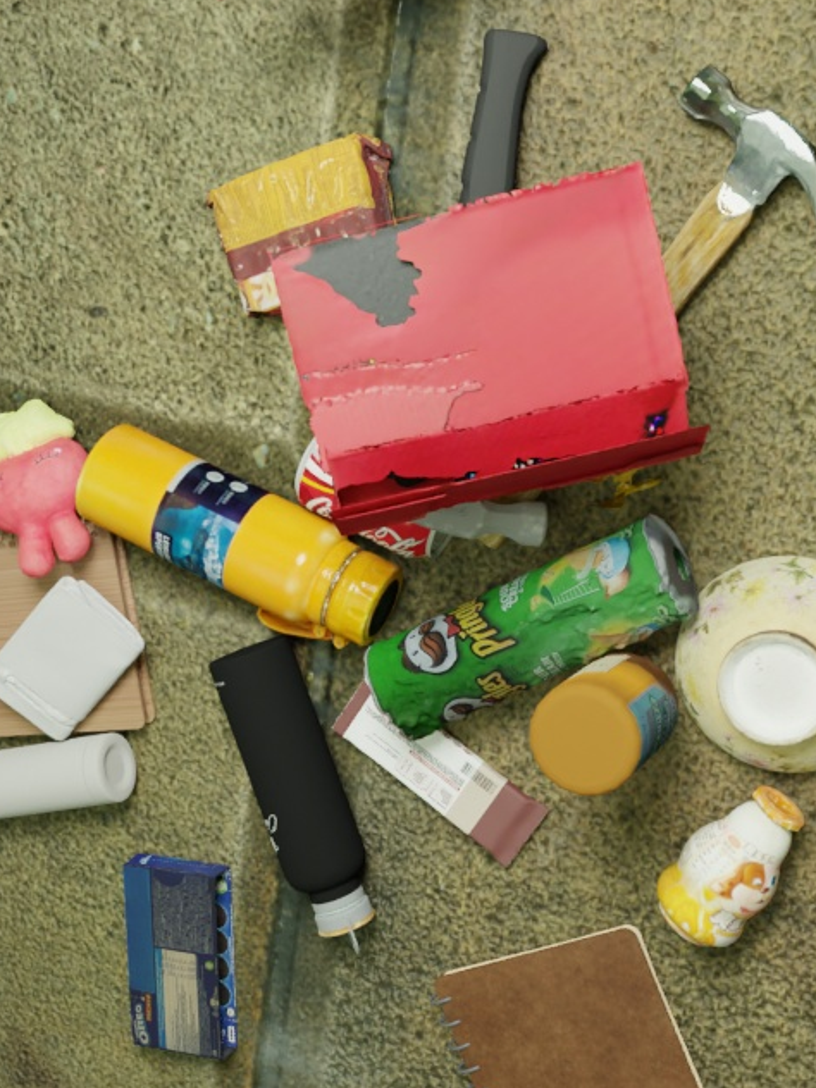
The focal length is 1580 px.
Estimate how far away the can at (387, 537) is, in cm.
106.8
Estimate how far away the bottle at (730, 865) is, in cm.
101.8
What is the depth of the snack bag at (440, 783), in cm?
111.3
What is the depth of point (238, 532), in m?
1.076
